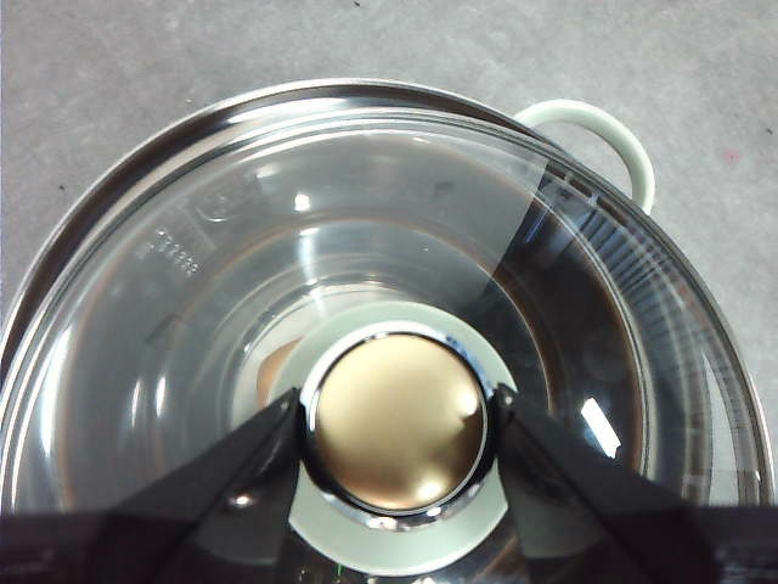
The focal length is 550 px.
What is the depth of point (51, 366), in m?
0.155
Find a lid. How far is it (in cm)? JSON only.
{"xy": [293, 206], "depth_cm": 18.7}
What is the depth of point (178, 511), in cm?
7.8
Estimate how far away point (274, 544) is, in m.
0.104
